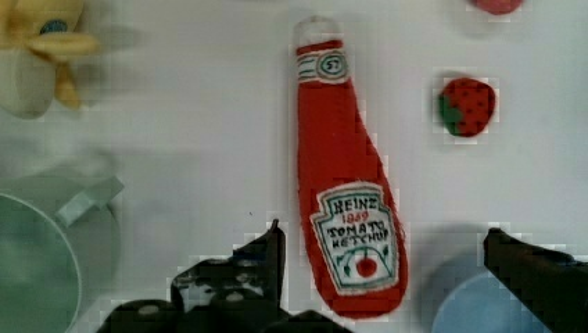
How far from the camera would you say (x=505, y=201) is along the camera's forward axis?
32.2cm

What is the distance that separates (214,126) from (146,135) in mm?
53

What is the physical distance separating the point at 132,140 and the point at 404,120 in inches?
8.28

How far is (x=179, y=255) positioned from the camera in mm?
326

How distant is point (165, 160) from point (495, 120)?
0.257 m

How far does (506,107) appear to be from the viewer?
333 mm

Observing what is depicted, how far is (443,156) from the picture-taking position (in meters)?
0.327

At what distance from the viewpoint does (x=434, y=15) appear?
336 millimetres

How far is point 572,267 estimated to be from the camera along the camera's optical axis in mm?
124

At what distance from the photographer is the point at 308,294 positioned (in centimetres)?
32.2

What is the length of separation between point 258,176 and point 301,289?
9.1 centimetres

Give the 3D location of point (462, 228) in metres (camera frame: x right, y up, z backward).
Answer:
(0.121, -0.049, -0.320)

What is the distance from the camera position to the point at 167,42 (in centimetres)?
33.5

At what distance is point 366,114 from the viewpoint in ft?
1.076

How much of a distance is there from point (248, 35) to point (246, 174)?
4.28 inches

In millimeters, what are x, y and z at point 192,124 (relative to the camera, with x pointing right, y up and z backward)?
(-85, 29, -334)

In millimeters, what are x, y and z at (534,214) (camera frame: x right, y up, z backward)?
(175, -39, -322)
